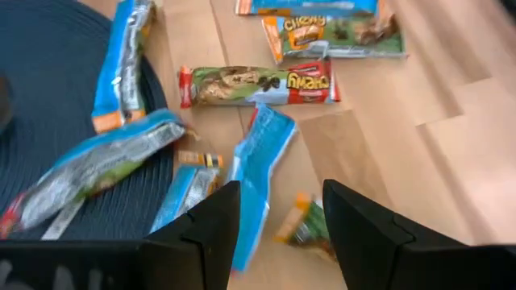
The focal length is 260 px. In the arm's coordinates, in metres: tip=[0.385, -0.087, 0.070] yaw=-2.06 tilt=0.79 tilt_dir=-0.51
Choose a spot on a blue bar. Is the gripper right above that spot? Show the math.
Blue bar: at (260, 164)
Where the gripper would land: (273, 222)
Gap right in the image ≈ -0.009 m
Gap up in the image ≈ 0.032 m
Image right, in the arm's axes = (cos(yaw), sin(yaw)) = (cos(-2.06), sin(-2.06)) = (-0.470, -0.883)
Image up, in the arm's axes = (-sin(yaw), cos(yaw)) = (0.883, -0.470)
Move = gap right × image right + gap up × image up = -0.009 × (-0.470, -0.883) + 0.032 × (0.883, -0.470) = (0.032, -0.007) m
Goal = tip + move = (0.385, -0.087) + (0.032, -0.007) = (0.417, -0.094) m
Distance to move = √(0.032² + (-0.007)²) = 0.033 m
Lined up (within 0.02 m)? 0.033 ≥ 0.02, so no
